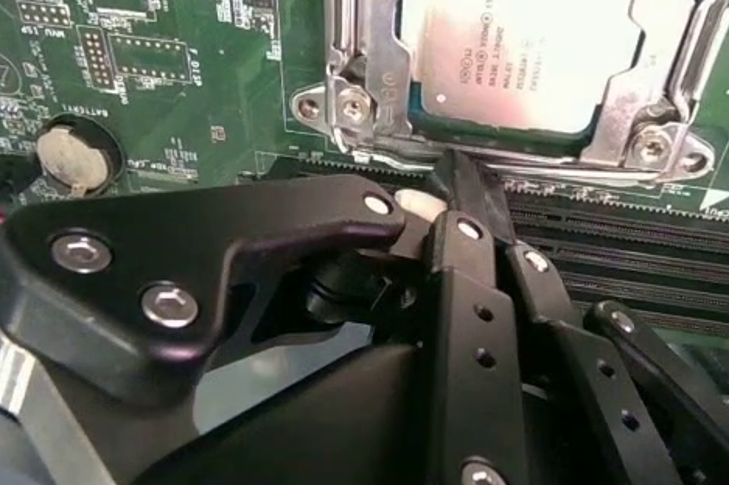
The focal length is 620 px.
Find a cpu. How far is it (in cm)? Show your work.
Location: (523, 25)
Opposite edges: (422, 12), (639, 38)
Span in pixels = sqrt((639 - 422)**2 + (38 - 12)**2) = 219 px
Physical span ~ 4.5 cm
Depth = focal length * physical span / span in pixels = 620 * 4.5 / 219 = 12.7 cm
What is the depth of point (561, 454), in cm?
8.2
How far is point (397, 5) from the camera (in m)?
0.129
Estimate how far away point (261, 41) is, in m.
0.146
